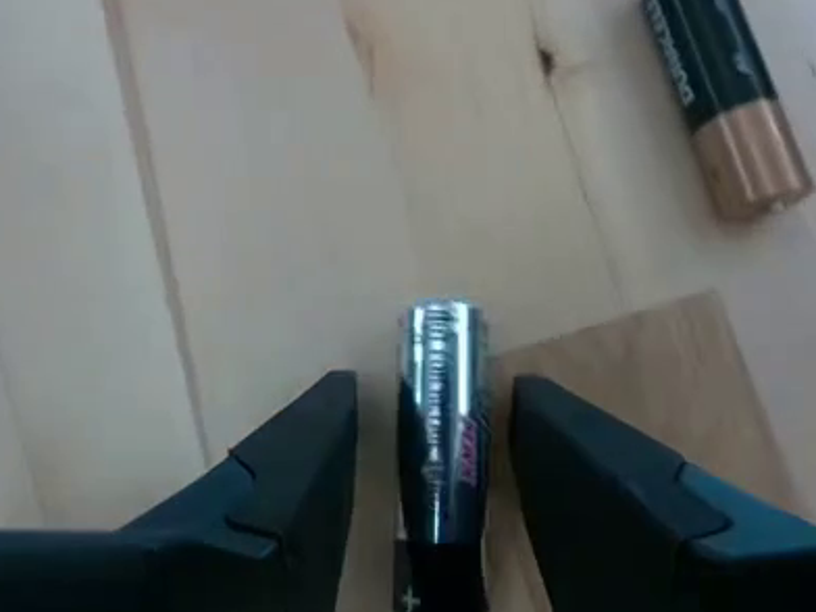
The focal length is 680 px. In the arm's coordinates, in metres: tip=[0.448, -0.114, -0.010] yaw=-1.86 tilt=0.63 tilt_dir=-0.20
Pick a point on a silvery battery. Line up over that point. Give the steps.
Silvery battery: pixel (446, 440)
Going straight down, the gripper lands at: (438, 409)
Error right in the image ≈ 0.000 m
Error up in the image ≈ -0.007 m
Image right, in the arm's axes = (cos(yaw), sin(yaw)) = (cos(-1.86), sin(-1.86)) = (-0.285, -0.958)
Image up, in the arm's axes = (-sin(yaw), cos(yaw)) = (0.958, -0.285)
Move = error right × image right + error up × image up = 0.000 × (-0.285, -0.958) + (-0.007) × (0.958, -0.285) = (-0.007, 0.002) m
New position = tip + move = (0.448, -0.114) + (-0.007, 0.002) = (0.441, -0.112) m
Distance to move = √((-0.007)² + 0.002²) = 0.007 m
Lined up already (within 0.02 m)? 0.007 < 0.02, so yes
